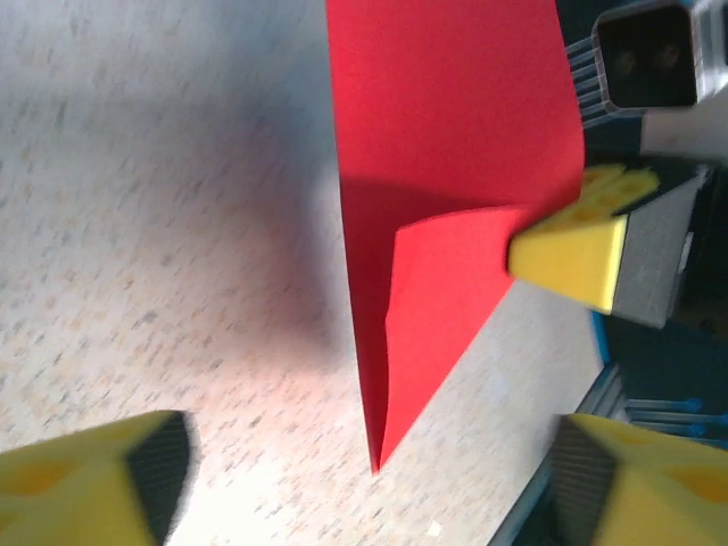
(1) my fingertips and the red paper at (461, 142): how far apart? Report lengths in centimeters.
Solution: Close to 10.4 centimetres.
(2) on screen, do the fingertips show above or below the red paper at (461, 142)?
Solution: In the camera image, the fingertips are below the red paper at (461, 142).
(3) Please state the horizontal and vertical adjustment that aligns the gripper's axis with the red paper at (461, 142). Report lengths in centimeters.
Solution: Move the gripper 3.1 centimetres to the right and 4.3 centimetres up.
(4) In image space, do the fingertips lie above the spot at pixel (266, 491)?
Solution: Yes.
